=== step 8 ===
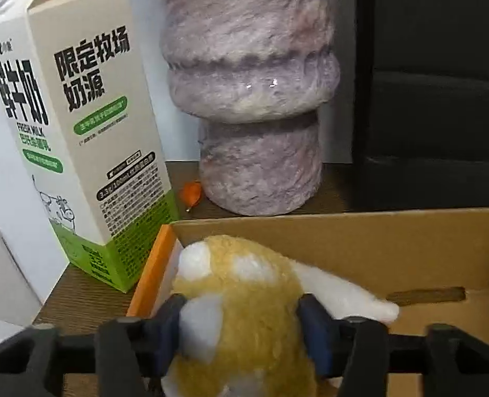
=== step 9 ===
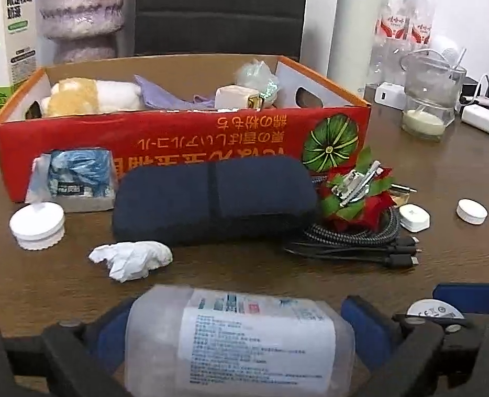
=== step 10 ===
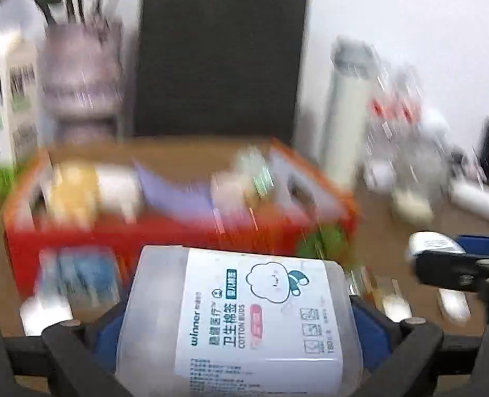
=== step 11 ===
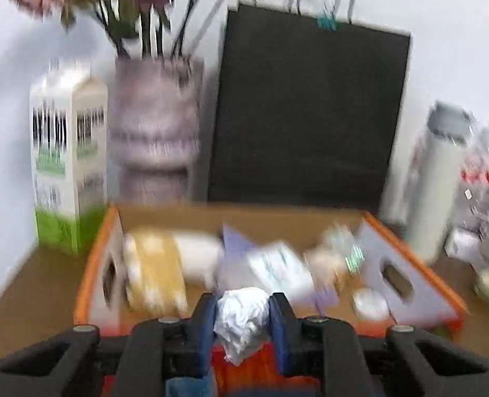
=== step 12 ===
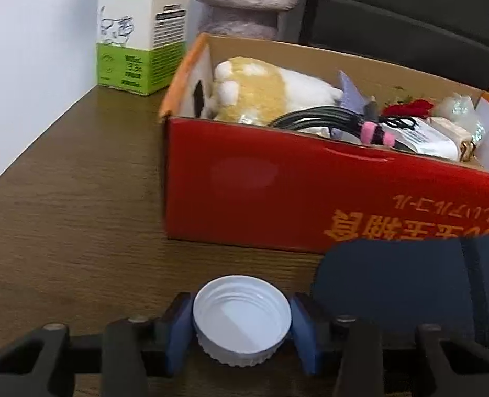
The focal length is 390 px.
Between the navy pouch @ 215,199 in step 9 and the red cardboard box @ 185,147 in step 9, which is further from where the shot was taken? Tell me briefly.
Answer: The red cardboard box, by depth.
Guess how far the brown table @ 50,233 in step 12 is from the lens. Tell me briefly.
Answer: 20.1 cm from the camera.
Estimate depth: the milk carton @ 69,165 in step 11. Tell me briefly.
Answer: 41.7 cm, roughly.
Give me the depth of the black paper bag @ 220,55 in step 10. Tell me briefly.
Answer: 56.1 cm from the camera.
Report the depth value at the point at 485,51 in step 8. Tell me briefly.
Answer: Looks like 21.2 cm.
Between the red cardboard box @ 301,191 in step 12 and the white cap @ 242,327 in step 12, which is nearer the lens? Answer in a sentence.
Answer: The nearer one is the white cap.
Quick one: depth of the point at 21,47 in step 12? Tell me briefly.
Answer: Close to 55.3 cm.
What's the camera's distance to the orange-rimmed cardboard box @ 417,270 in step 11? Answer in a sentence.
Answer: The orange-rimmed cardboard box @ 417,270 in step 11 sits about 38.7 cm away.
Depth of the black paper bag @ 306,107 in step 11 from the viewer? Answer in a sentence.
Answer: That's 51.9 cm.
